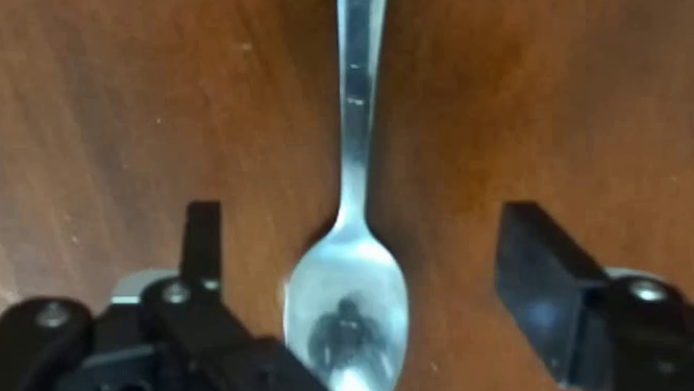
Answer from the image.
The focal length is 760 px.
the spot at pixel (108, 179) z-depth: 177 millimeters.
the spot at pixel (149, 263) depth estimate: 189 millimeters.
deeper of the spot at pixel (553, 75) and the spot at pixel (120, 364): The spot at pixel (553, 75).
